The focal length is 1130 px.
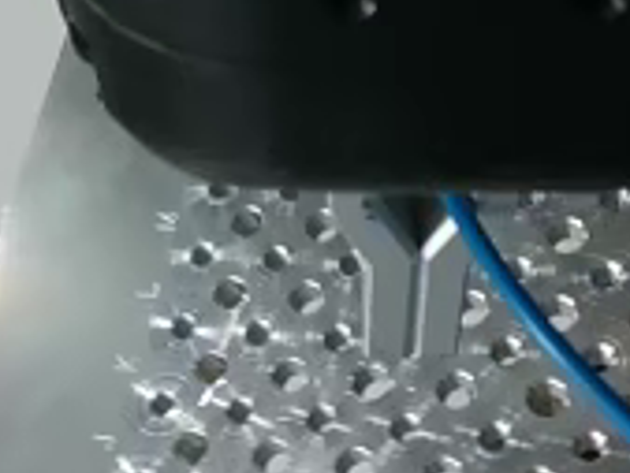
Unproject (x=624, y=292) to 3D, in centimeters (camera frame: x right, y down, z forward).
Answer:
(6.8, 1.2, 24.8)

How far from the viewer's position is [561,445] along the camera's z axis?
0.775 ft

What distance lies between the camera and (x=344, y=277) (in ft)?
0.886

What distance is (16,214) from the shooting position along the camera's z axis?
308mm

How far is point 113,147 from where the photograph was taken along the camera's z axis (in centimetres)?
30.9

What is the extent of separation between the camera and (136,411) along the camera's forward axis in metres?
0.269

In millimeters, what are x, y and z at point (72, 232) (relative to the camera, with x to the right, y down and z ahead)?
(-64, -1, 299)

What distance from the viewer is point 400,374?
254 millimetres

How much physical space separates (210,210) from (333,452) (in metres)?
0.074

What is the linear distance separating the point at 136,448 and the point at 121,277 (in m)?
0.047

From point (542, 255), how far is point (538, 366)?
28 mm

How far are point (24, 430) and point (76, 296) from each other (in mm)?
36

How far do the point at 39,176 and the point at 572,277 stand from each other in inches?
5.82

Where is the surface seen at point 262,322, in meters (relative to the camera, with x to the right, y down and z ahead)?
(-0.013, 0.021, 0.271)

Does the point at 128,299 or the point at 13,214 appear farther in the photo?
the point at 13,214

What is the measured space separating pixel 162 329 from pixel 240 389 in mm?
27

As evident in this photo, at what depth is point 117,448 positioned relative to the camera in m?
0.265

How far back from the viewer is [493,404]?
24.5cm

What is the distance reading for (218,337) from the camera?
0.892 ft
